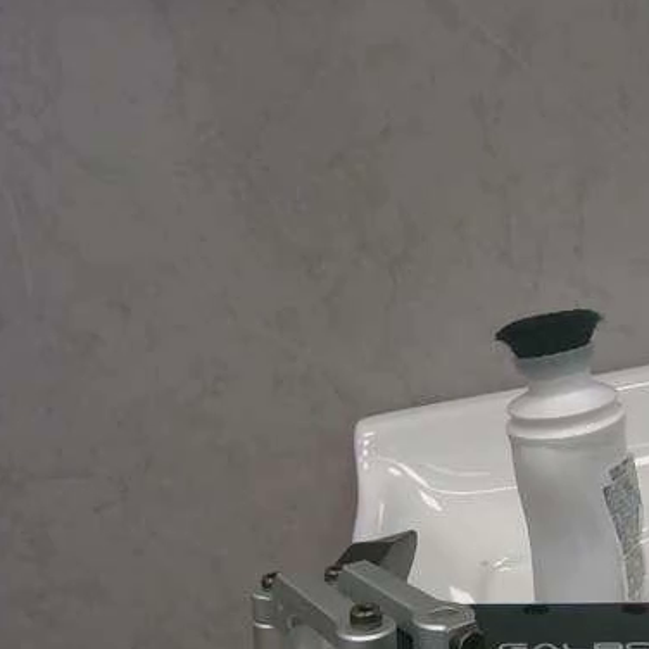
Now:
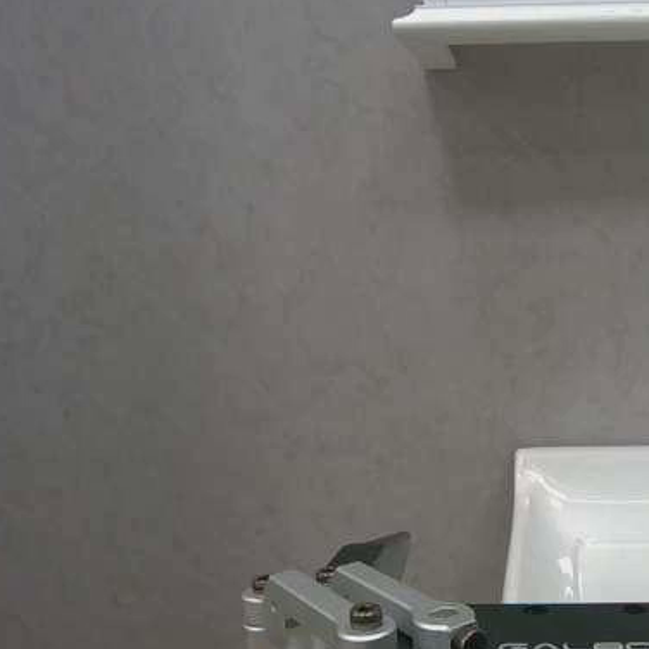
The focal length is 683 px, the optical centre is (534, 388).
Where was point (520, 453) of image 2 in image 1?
[364, 425]
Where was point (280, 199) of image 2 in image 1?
out of view
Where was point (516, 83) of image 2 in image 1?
out of view
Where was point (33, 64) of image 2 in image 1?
out of view
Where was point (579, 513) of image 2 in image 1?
[479, 510]
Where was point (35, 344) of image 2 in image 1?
out of view
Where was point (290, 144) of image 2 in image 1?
out of view
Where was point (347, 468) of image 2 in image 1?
[70, 500]
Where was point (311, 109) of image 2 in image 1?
out of view
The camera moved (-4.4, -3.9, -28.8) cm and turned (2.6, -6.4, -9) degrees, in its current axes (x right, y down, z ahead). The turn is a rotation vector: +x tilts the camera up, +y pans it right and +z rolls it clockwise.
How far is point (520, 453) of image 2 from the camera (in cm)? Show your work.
Same point in image 1: (364, 425)
Lens distortion: small
Corrected for the turn = (364, 425) rotated by (-2.6, 6.4, 9) degrees = (437, 434)
Shift in x = 437 - 520 = -83 px
Pixels from centre = 437 - 534 = -97 px
Depth = (focal length * move right - pixels from centre * move ahead) / shift = (683 * (-4.4) - (-97) * (-28.8)) / (-83) = (-3005.2 - 2793.6) / (-83) = -5798.8 / (-83) = 69.9 cm
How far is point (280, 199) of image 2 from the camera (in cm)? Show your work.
Same point in image 1: out of view, so can't triangulate
Estimated depth ~ 64.9 cm
